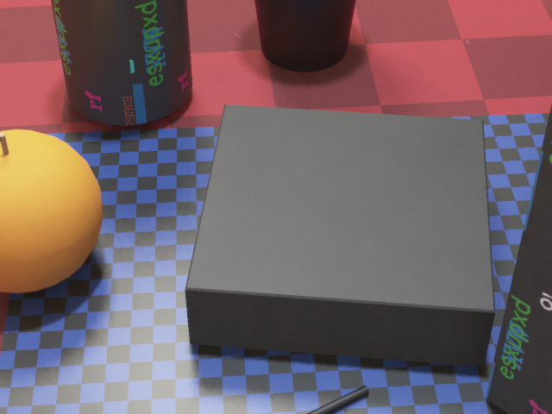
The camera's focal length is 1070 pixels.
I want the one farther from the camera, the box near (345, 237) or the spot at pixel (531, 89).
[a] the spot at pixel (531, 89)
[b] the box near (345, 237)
[a]
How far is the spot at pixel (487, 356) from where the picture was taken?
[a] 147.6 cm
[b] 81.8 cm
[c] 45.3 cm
[c]
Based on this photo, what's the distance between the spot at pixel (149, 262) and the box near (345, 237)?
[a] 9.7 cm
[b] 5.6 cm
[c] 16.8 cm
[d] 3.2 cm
[a]
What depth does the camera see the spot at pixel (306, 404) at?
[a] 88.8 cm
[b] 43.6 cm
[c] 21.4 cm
[b]
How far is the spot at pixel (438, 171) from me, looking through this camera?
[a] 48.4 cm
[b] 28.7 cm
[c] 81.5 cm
[a]
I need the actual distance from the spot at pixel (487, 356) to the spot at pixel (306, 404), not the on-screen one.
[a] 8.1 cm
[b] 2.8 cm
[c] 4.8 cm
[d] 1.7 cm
[a]
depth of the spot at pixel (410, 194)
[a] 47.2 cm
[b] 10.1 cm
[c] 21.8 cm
[a]
